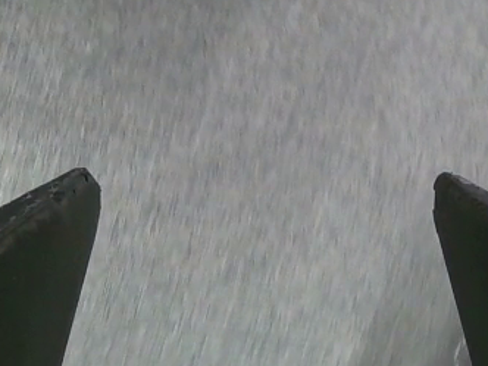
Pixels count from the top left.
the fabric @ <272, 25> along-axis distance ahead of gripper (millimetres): 126
